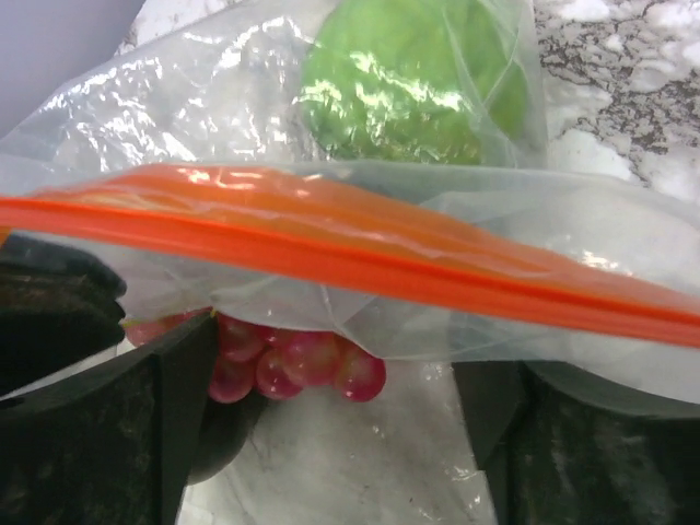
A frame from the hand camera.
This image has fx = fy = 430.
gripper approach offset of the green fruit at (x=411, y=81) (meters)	0.036
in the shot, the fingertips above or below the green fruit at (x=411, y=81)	below
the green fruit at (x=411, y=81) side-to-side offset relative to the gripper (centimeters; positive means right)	2.4
